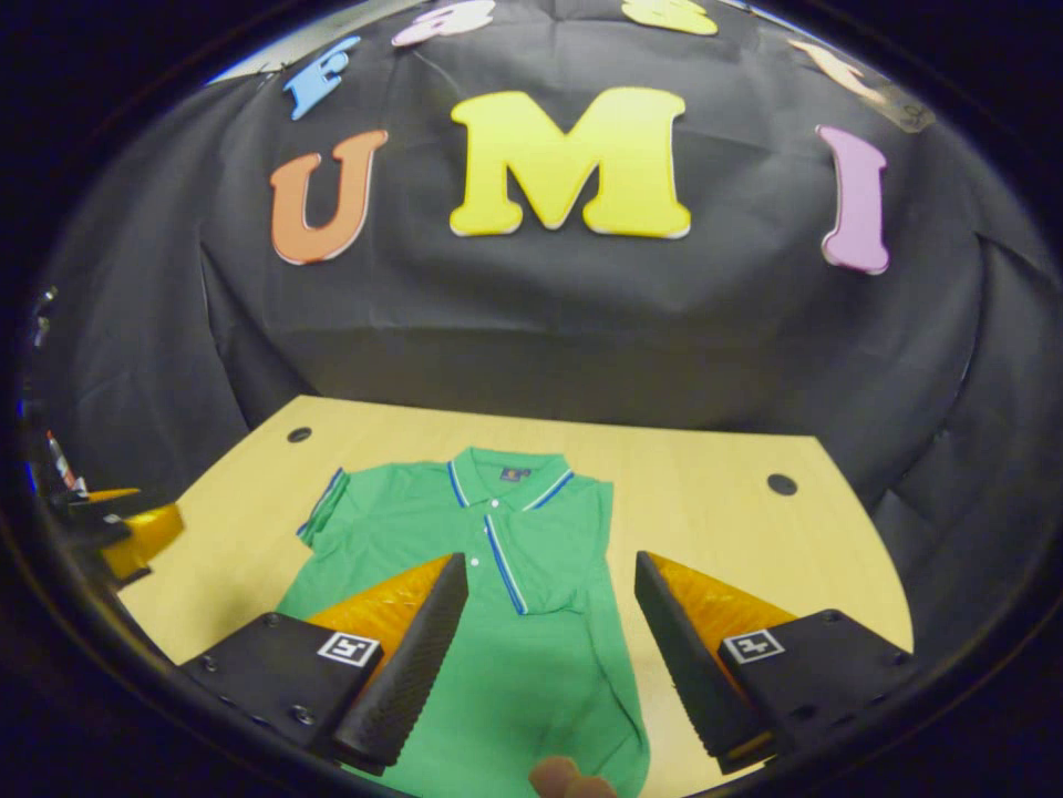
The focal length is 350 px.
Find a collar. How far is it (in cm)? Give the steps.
Position in the image: (524, 494)
Opposite edges: (449, 475), (566, 483)
Apparent span = √((566 − 449)² + (483 − 475)²) = 117 px
Real span ≈ 16.7 cm
Distance = focal length × real span / apparent span = 350 × 16.7 / 117 = 50.0 cm
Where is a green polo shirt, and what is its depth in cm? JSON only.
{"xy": [375, 533], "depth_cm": 37.1}
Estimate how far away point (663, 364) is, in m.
0.53
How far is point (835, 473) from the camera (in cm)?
46.0
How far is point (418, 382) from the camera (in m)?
0.62
